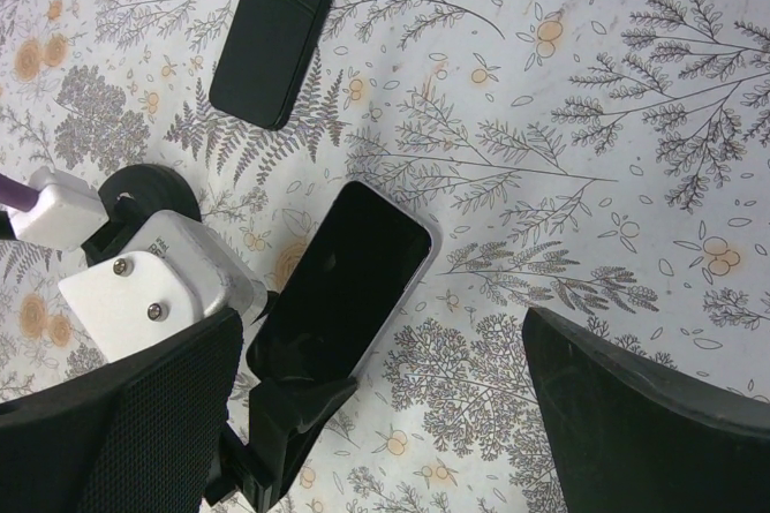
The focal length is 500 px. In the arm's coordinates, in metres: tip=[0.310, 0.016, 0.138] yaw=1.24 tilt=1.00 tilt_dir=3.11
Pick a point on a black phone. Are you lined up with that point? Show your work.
Black phone: pixel (285, 1)
Going straight down, the gripper lands at: (491, 302)
Gap right in the image ≈ -0.131 m
Gap up in the image ≈ 0.198 m
Image right, in the arm's axes = (cos(yaw), sin(yaw)) = (cos(1.24), sin(1.24)) = (0.325, 0.946)
Image up, in the arm's axes = (-sin(yaw), cos(yaw)) = (-0.946, 0.325)
Move = gap right × image right + gap up × image up = -0.131 × (0.325, 0.946) + 0.198 × (-0.946, 0.325) = (-0.230, -0.060) m
Target = tip + move = (0.310, 0.016) + (-0.230, -0.060) = (0.080, -0.044) m
Distance to move = √((-0.230)² + (-0.060)²) = 0.238 m
Lined up (within 0.02 m)? 0.238 ≥ 0.02, so no
